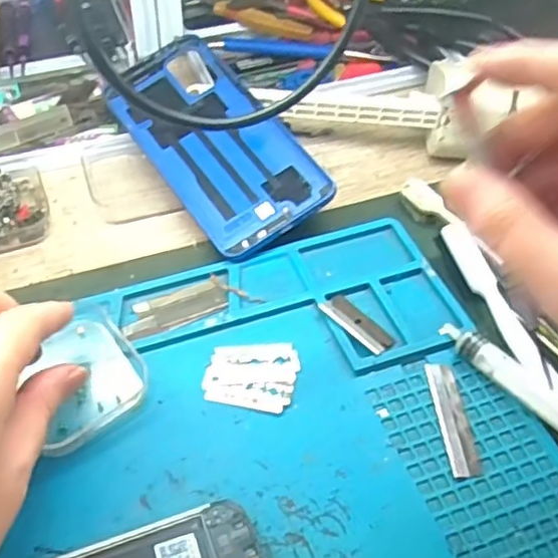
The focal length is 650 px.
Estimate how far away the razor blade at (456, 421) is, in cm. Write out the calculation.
Endpoints: (437, 364), (469, 478)
Real size ~ 5.5 cm
Size in pixels = sqrt((469 - 437)**2 + (478 - 364)**2) = 118 px
Distance from the camera = focal length * real size / size in pixels = 650 * 5.5 / 118 = 30.3 cm
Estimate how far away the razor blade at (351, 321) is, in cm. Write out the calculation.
Endpoints: (327, 299), (387, 349)
Real size ~ 4.0 cm
Size in pixels = sqrt((387 - 327)**2 + (349 - 299)**2) = 78 px
Distance from the camera = focal length * real size / size in pixels = 650 * 4.0 / 78 = 33.3 cm
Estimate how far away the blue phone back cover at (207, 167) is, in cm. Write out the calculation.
Endpoints: (150, 54), (287, 230)
Real size ~ 13.8 cm
Size in pixels = sqrt((287 - 150)**2 + (230 - 54)**2) = 223 px
Distance from the camera = focal length * real size / size in pixels = 650 * 13.8 / 223 = 40.2 cm
